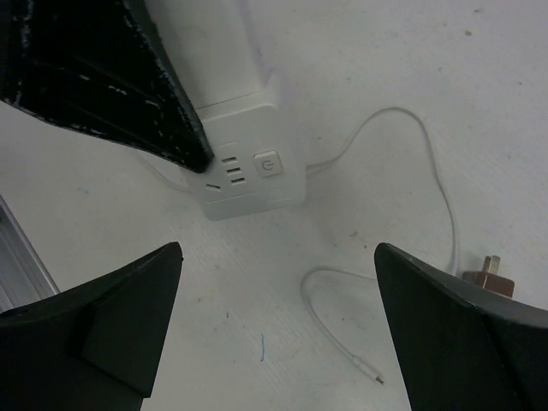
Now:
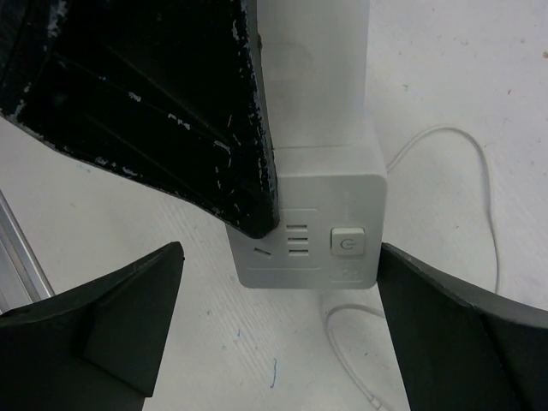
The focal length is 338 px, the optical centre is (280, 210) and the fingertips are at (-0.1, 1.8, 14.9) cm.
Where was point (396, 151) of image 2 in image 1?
[347, 135]
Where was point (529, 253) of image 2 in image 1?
[479, 206]
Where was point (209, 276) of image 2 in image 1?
[197, 268]
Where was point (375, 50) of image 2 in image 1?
[318, 53]
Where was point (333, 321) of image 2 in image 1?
[307, 288]
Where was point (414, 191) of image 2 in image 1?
[368, 167]
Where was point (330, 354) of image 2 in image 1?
[311, 323]
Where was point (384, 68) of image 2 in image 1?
[327, 67]
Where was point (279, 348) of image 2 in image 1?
[264, 324]
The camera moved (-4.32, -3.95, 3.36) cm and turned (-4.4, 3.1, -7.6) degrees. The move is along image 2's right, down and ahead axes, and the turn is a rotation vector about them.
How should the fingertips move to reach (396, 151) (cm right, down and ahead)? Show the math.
In image 1: (347, 135)
Lens distortion: small
Corrected for the turn = (347, 135) rotated by (4.4, -3.1, 7.6) degrees = (340, 117)
Parallax in x = 340 − 396 = -56 px
Pixels from centre = 340 − 280 = 60 px
Depth = (focal length × move right − pixels from centre × move ahead) / parallax = (338 × (-4.32) − 60 × 3.36) / (-56) = (-1460.16 − 201.6) / (-56) = -1661.76 / (-56) = 29.7 cm
Right of the camera = (x − centre x) × depth / focal length = (396 − 280) × 29.7 / 338 = 10.2 cm
Down from the camera = (y − centre y) × depth / focal length = (151 − 210) × 29.7 / 338 = -5.2 cm
Offset = (right, down, depth) − fingertips = (10.2, -5.2, 29.7) − (-0.1, 1.8, 14.9) = (10.3, -7.0, 14.8) cm
If I closed now, would that point be between the fingertips? no
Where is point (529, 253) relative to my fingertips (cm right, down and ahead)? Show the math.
In image 1: (479, 206)
Lens distortion: small
Corrected for the turn = (479, 206) rotated by (4.4, -3.1, 7.6) degrees = (456, 205)
Parallax in x = 456 − 529 = -73 px
Pixels from centre = 456 − 280 = 176 px
Depth = (focal length × move right − pixels from centre × move ahead) / parallax = (338 × (-4.32) − 176 × 3.36) / (-73) = (-1460.16 − 591.36) / (-73) = -2051.52 / (-73) = 28.1 cm
Right of the camera ≈ 21.0 cm
Down from the camera ≈ 3.6 cm
Offset = (right, down, depth) − fingertips = (21.0, 3.6, 28.1) − (-0.1, 1.8, 14.9) = (21.1, 1.8, 13.2) cm
If I closed now, would that point be between the fingertips? no
